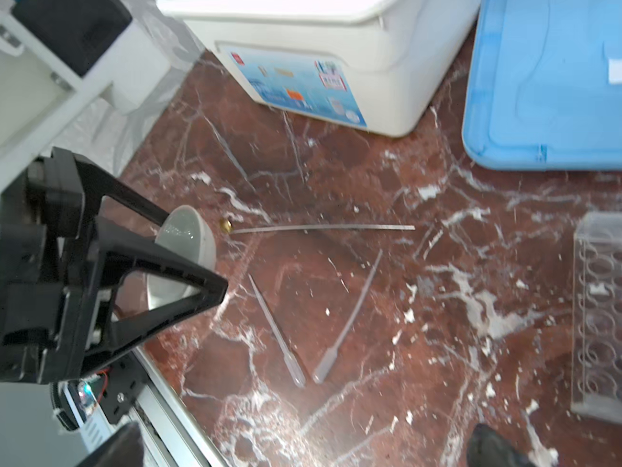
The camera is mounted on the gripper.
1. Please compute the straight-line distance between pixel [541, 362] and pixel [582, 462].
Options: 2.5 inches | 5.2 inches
2.5 inches
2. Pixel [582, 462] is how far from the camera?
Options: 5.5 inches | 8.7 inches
8.7 inches
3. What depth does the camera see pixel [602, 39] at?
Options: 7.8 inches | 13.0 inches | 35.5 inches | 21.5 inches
13.0 inches
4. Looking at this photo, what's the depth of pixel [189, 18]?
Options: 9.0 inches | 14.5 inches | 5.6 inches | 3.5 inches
14.5 inches
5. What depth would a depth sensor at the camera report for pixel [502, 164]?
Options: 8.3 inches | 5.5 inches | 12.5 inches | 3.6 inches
12.5 inches
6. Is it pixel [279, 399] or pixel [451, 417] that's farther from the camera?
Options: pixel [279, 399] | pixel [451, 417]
pixel [279, 399]
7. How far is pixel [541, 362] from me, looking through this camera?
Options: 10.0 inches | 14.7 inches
10.0 inches
